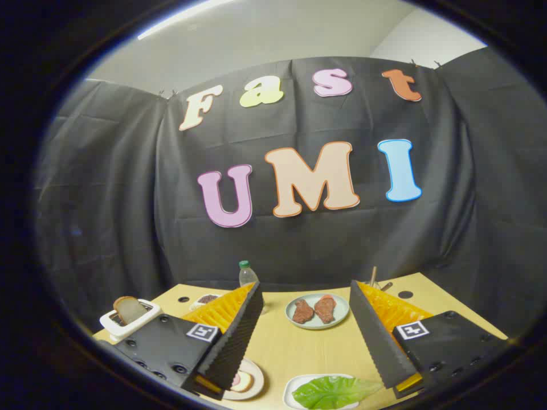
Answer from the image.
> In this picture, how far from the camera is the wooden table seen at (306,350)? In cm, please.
The depth is 33.2cm.
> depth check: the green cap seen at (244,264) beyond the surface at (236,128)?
no
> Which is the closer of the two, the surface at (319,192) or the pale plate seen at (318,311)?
The pale plate seen at (318,311) is in front.
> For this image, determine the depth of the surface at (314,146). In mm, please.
I'd say 751mm.
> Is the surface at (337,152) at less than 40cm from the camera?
no
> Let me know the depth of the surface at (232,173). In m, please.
0.841m.
